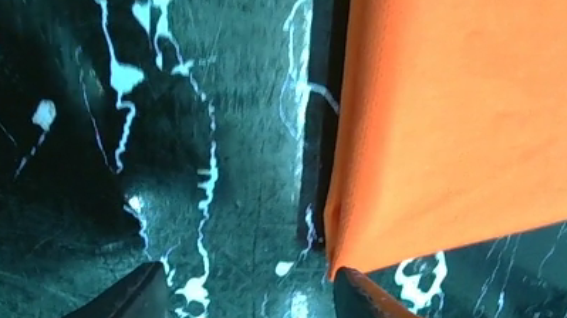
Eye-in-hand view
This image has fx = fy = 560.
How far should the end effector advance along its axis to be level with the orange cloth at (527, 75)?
2.5 inches
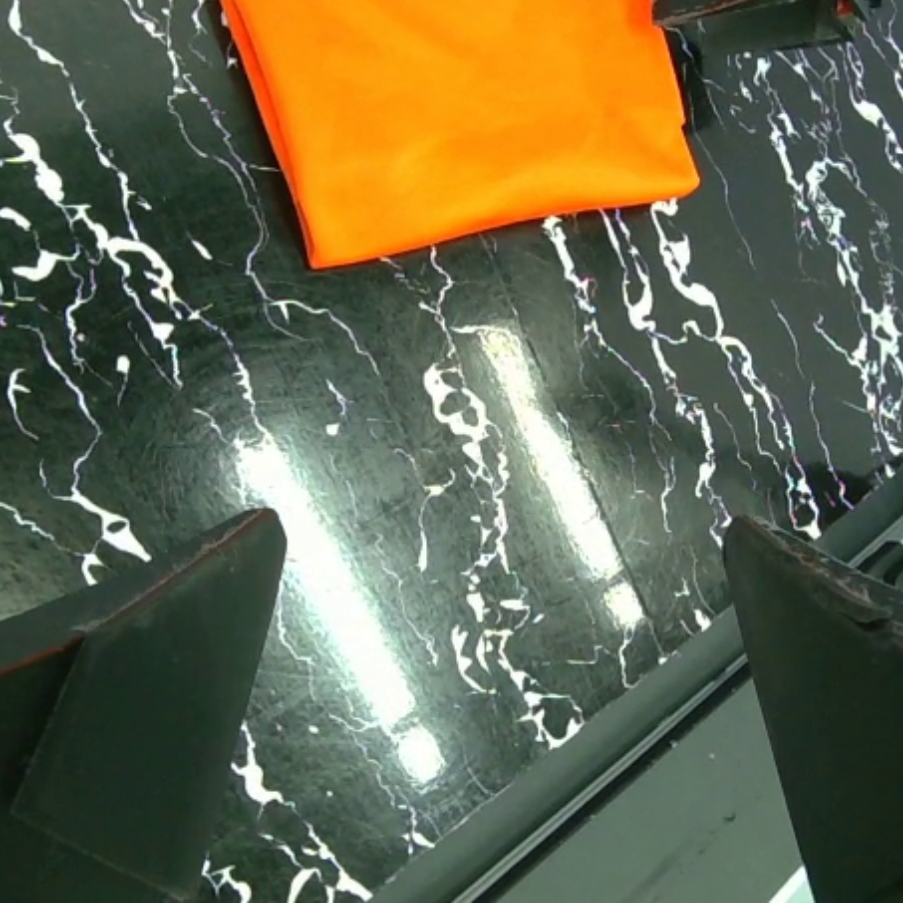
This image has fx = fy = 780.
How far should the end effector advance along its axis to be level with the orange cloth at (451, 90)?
10.9 inches
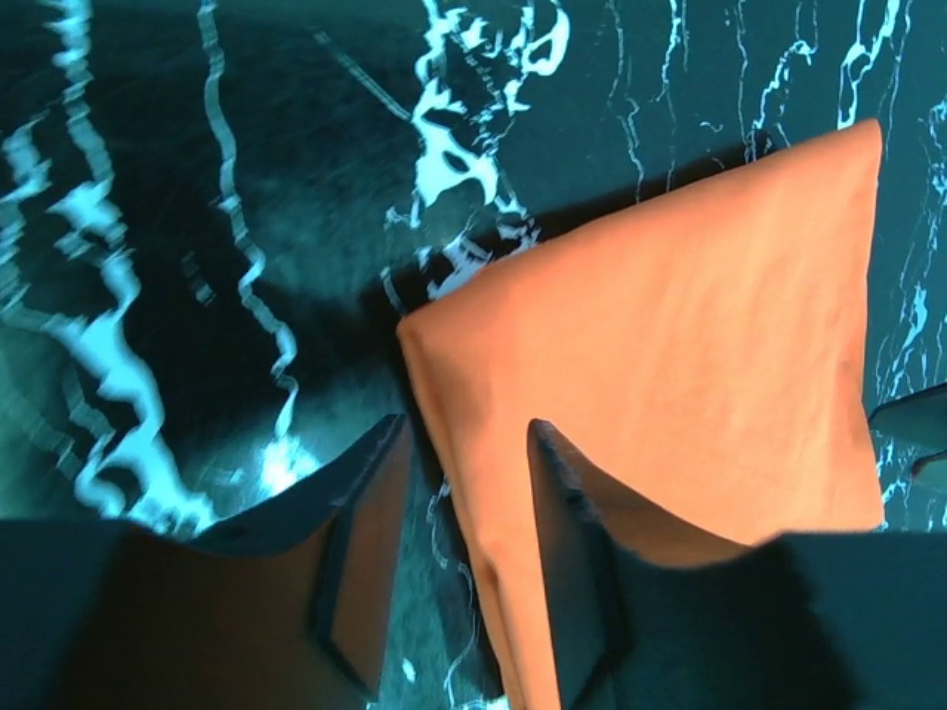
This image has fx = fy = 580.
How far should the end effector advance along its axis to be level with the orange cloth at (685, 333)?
2.3 inches
